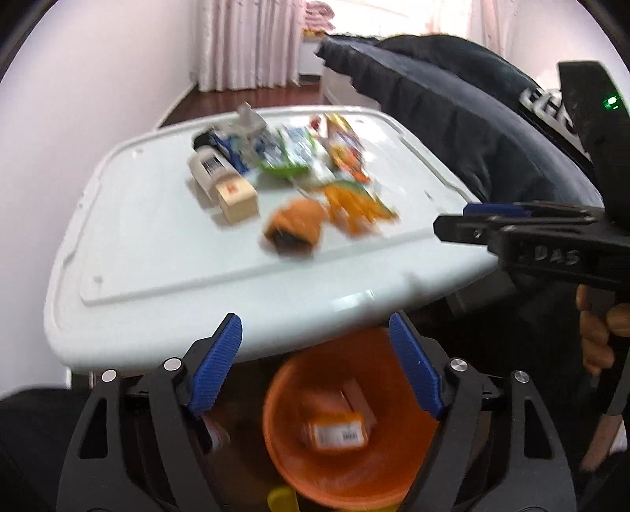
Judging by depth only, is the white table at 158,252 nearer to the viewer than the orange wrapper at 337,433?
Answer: Yep
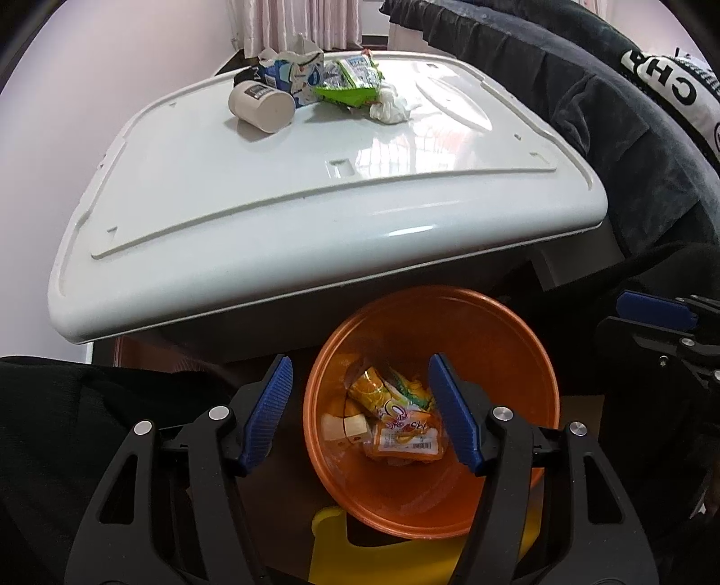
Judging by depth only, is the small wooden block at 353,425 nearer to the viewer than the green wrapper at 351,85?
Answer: Nope
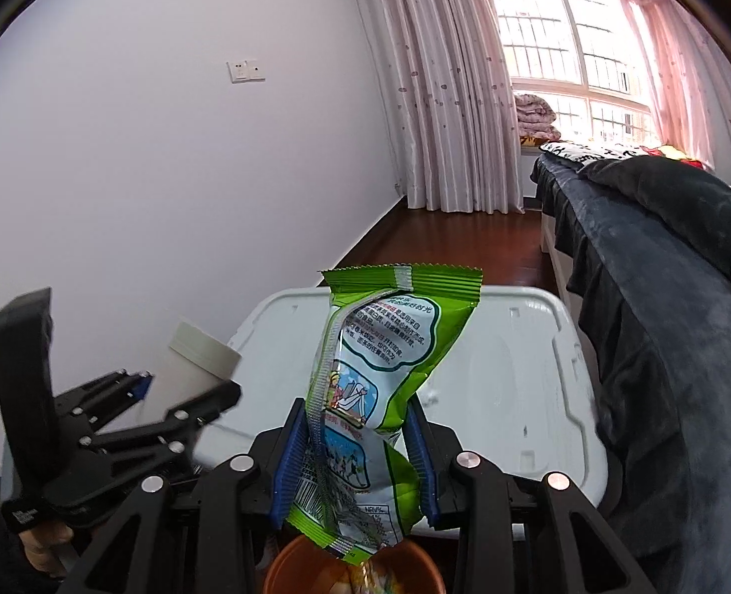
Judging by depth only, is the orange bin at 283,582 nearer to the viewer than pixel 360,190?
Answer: Yep
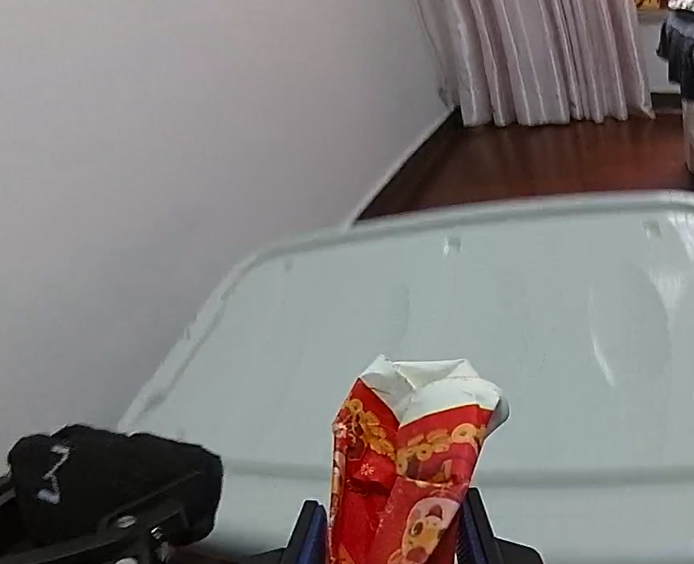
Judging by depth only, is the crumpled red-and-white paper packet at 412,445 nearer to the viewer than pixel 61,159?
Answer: Yep
